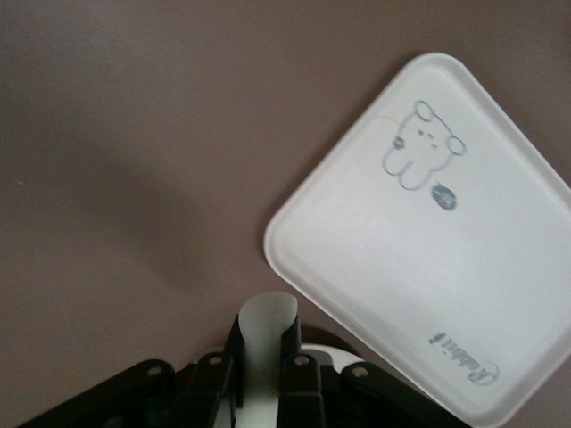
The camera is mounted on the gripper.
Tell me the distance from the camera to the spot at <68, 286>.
About 266 mm
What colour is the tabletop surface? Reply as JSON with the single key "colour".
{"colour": "brown"}
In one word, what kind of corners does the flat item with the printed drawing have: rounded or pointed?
Rounded
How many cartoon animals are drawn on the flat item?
Just one
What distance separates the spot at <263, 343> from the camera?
About 132 mm
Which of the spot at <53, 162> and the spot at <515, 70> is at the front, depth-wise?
The spot at <53, 162>
